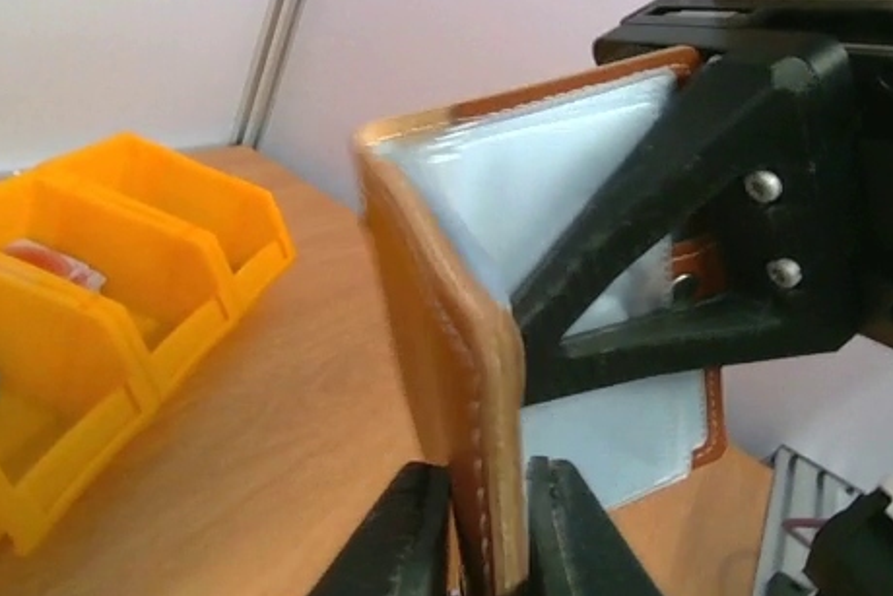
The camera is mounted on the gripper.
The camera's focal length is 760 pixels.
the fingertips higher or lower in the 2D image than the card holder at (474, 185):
Lower.
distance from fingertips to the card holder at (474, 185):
6.0 centimeters.
